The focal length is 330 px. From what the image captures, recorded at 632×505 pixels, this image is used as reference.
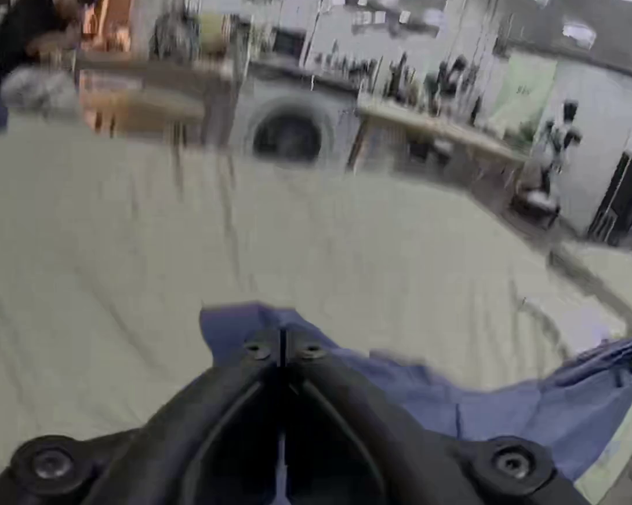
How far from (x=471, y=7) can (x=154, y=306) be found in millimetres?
7552

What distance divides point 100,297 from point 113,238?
139 millimetres

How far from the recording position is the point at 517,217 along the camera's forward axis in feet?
12.28

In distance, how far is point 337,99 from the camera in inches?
58.14

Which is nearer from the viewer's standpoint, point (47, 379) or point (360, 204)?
point (47, 379)

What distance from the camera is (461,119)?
429.5 centimetres

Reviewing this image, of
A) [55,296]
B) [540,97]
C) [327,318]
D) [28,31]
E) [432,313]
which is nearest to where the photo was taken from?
[55,296]

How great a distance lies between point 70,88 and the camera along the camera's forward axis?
1.11 metres

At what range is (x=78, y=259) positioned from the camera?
0.42 m

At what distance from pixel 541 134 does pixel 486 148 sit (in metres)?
2.48

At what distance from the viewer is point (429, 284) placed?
2.292 ft

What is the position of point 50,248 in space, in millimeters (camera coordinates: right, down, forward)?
(-405, 14, 403)

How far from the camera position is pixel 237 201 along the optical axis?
2.409 ft

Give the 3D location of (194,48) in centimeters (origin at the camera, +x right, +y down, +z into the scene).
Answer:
(-59.1, -99.2, 132.5)

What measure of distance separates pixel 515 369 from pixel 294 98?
1367 mm

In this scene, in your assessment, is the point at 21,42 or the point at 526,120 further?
the point at 526,120

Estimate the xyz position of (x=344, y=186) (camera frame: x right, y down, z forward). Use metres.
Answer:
(0.091, -0.203, 1.015)

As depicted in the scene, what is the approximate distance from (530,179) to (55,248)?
15.954 ft

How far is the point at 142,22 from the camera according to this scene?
14.109ft

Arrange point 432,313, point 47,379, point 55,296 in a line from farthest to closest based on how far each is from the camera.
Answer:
point 432,313 → point 55,296 → point 47,379

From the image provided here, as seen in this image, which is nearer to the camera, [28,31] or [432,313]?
[432,313]

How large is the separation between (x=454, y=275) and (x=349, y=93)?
1.12 metres

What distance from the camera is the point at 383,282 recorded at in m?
0.65
